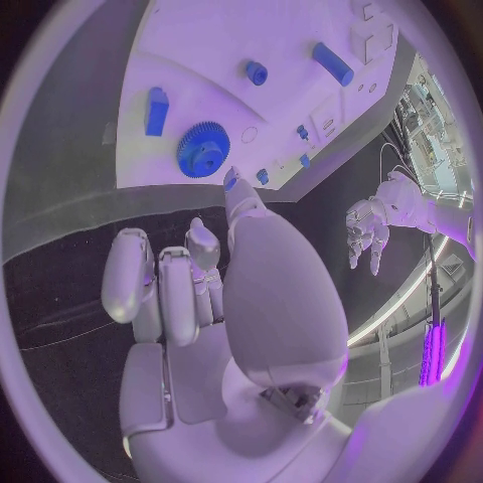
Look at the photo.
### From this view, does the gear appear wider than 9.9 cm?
No.

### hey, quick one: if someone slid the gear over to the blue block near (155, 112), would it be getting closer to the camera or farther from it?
closer

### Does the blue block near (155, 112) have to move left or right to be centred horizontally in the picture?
right

